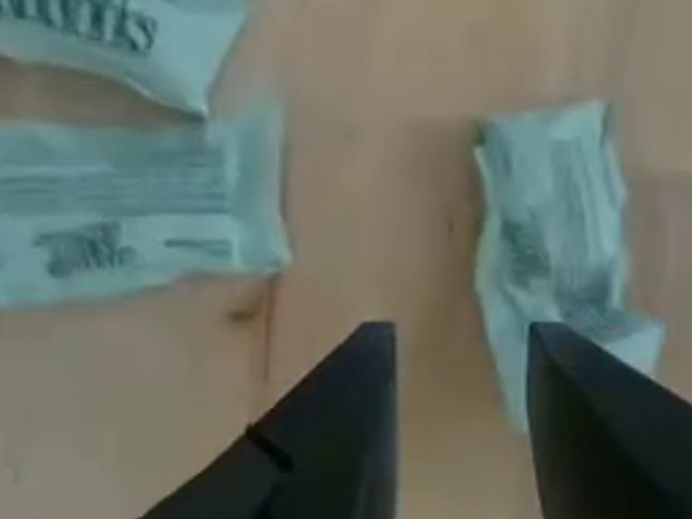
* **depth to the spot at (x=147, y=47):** 0.140 meters
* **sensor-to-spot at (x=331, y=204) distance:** 0.152 meters
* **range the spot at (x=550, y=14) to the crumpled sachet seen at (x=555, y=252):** 0.044 meters
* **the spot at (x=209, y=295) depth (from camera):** 0.149 meters
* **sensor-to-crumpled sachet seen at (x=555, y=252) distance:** 0.151 meters
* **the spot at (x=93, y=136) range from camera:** 0.142 meters
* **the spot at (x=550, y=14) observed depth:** 0.158 meters
